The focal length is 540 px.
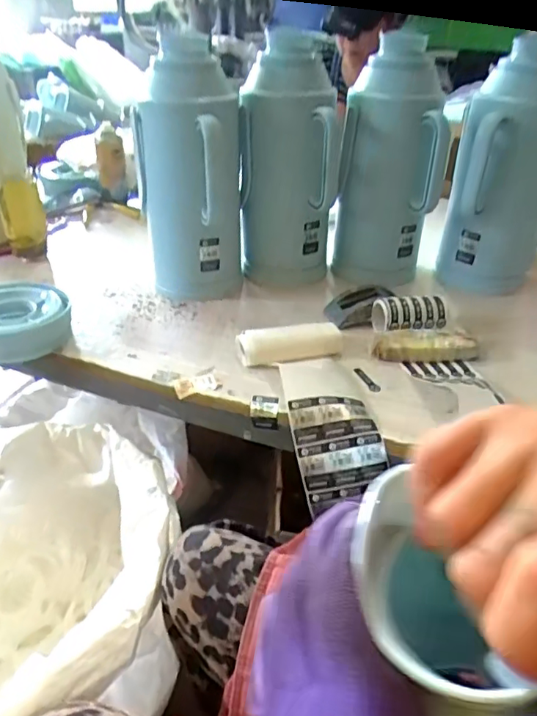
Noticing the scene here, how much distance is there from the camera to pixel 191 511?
1.28 m

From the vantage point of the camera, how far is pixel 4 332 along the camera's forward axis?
703 mm

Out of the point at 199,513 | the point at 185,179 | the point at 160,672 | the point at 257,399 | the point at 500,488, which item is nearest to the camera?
the point at 500,488

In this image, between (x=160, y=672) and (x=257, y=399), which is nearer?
(x=160, y=672)

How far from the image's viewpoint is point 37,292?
2.532 ft

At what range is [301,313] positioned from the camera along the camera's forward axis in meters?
0.83

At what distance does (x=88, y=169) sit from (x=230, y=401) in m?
0.81

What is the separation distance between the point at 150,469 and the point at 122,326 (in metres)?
0.24

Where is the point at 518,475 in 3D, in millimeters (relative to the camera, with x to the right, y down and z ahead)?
(83, 39, 179)

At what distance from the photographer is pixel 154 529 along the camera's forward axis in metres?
0.59

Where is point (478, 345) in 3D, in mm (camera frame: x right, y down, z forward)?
(291, -18, 747)

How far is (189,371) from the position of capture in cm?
70.7

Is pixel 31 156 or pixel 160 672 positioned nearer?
pixel 160 672

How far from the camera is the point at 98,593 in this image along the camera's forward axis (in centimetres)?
64.5

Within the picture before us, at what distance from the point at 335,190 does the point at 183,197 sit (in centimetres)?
24.4

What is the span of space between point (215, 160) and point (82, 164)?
1.896ft

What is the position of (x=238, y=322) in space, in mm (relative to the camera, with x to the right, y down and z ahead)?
(-45, -53, 801)

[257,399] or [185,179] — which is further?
[185,179]

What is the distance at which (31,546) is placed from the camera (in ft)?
2.18

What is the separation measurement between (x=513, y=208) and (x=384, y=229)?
0.904ft

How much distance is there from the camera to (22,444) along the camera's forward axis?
681 mm

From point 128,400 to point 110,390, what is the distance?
0.03 m

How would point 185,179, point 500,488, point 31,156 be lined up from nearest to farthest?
point 500,488
point 185,179
point 31,156
